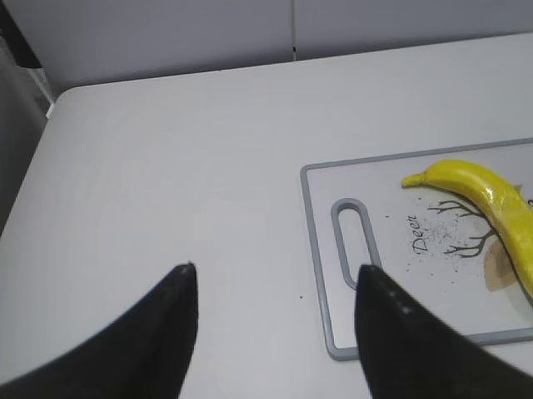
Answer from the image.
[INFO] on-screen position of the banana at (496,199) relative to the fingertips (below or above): above
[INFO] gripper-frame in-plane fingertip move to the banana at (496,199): 224 mm to the right, 84 mm down
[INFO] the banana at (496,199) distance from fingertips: 371 mm
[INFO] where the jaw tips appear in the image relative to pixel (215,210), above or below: below
